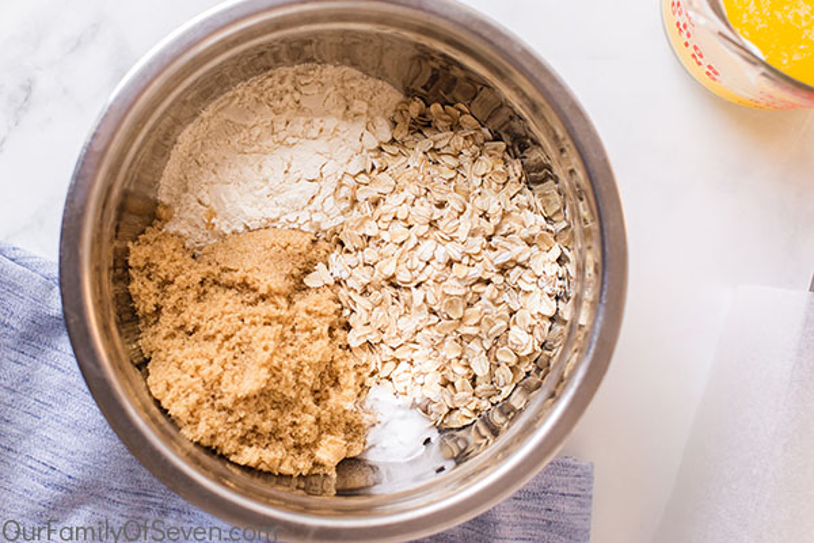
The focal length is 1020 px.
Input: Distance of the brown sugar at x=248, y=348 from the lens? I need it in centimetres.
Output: About 37 centimetres.
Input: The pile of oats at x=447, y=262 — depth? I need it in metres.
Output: About 0.39 metres.
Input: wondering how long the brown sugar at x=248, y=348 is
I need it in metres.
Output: About 0.11 metres.
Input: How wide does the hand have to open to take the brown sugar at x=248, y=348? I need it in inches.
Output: About 3 inches.
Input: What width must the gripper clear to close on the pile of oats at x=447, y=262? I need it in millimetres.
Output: About 99 millimetres.
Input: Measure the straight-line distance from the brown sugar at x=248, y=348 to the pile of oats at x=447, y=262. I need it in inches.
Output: About 3 inches.
